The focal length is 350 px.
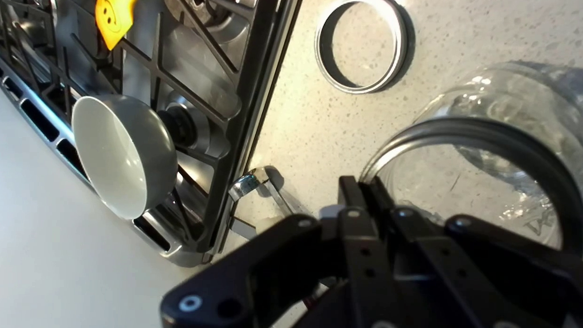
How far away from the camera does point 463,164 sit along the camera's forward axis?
11.52 inches

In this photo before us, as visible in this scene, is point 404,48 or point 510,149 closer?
point 510,149

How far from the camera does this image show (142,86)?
543 millimetres

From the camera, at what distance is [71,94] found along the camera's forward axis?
0.65 metres

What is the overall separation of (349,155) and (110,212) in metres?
0.50

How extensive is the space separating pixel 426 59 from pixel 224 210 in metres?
0.35

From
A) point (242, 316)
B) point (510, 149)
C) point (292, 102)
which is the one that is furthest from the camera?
point (292, 102)

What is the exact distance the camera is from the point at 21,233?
1.885 feet

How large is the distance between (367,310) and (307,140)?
33.3cm

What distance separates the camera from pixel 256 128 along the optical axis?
0.43 m

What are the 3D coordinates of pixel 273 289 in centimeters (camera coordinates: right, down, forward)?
(-0.6, 3.9, 10.6)

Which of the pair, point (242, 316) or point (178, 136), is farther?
point (178, 136)

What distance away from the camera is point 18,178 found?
2.109 feet

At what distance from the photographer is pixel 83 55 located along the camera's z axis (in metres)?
0.58

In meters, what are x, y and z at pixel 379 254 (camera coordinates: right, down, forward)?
(0.025, 0.025, 0.096)

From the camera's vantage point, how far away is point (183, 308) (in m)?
0.08

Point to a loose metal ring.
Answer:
(398, 38)

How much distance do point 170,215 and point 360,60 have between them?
1.378 ft
